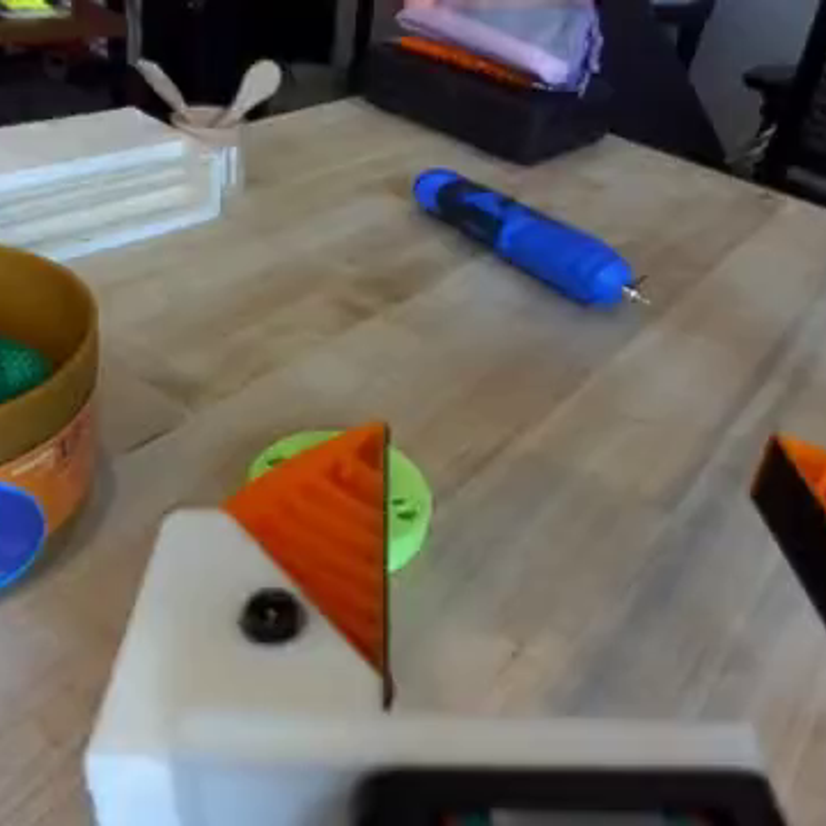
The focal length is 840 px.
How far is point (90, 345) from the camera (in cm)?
31.7
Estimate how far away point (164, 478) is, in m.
0.411
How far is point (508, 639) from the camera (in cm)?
35.9
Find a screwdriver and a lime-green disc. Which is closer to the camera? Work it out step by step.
Screwdriver: at (549, 248), depth ≈ 61.2 cm
Lime-green disc: at (411, 501), depth ≈ 39.0 cm
Compare the depths: 39.0 < 61.2
Closer to the camera: lime-green disc
